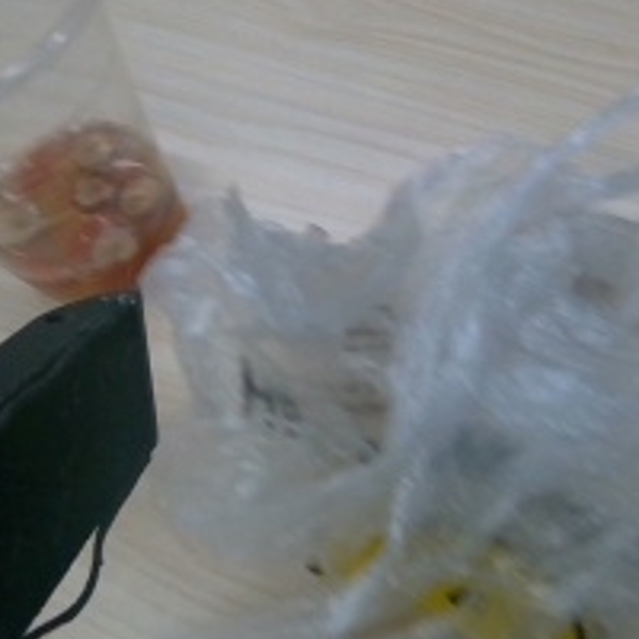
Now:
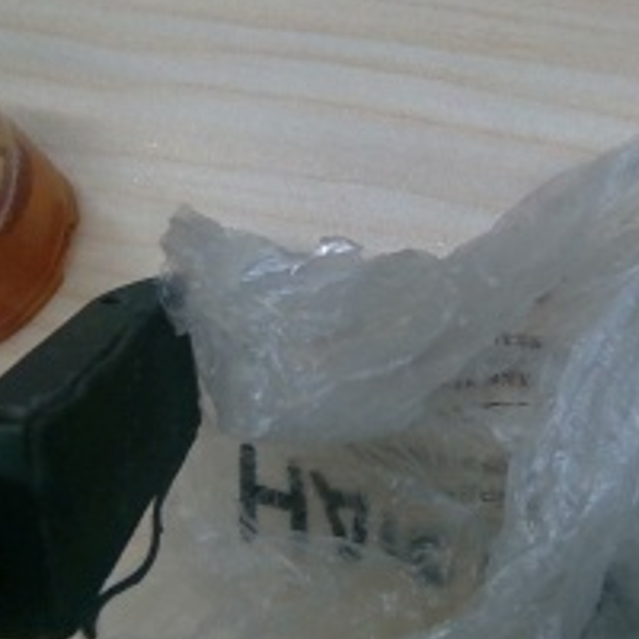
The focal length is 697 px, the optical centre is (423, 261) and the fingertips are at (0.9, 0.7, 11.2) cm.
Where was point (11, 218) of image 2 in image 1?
[162, 221]
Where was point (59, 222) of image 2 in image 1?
[178, 225]
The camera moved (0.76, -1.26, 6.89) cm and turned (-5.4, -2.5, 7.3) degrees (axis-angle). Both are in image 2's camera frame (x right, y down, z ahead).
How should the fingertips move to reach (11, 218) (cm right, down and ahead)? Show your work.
Same point in image 1: (162, 221)
Lens distortion: small
Without the rotation = (162, 221) rotated by (5.4, 2.5, -7.3) degrees = (187, 187)
Parallax in x = 187 - 11 = 176 px
Pixels from centre = 187 - 423 = -236 px
Depth = (focal length * move right - pixels from centre * move ahead) / parallax = (697 * 0.76 - (-236) * 6.89) / 176 = (529.72 - (-1626.04)) / 176 = 2155.76 / 176 = 12.2 cm
Right of the camera = (x - centre x) * depth / focal length = (11 - 423) * 12.2 / 697 = -7.2 cm
Down from the camera = (y - centre y) * depth / focal length = (218 - 261) * 12.2 / 697 = -0.8 cm
Offset = (right, down, depth) - fingertips = (-7.2, -0.8, 12.2) - (0.9, 0.7, 11.2) = (-8.1, -1.5, 1.0) cm
If I closed now, would that point be between the fingertips? no
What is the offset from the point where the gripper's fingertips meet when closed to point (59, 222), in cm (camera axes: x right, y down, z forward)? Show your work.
Same point in image 1: (178, 225)
Lens distortion: small
Without the rotation = (178, 225) rotated by (5.4, 2.5, -7.3) degrees = (203, 189)
Parallax in x = 203 - 59 = 144 px
Pixels from centre = 203 - 423 = -220 px
Depth = (focal length * move right - pixels from centre * move ahead) / parallax = (697 * 0.76 - (-220) * 6.89) / 144 = (529.72 - (-1515.8)) / 144 = 2045.52 / 144 = 14.2 cm
Right of the camera = (x - centre x) * depth / focal length = (59 - 423) * 14.2 / 697 = -7.4 cm
Down from the camera = (y - centre y) * depth / focal length = (222 - 261) * 14.2 / 697 = -0.8 cm
Offset = (right, down, depth) - fingertips = (-7.4, -0.8, 14.2) - (0.9, 0.7, 11.2) = (-8.3, -1.5, 3.0) cm
If I closed now, would that point be between the fingertips? no
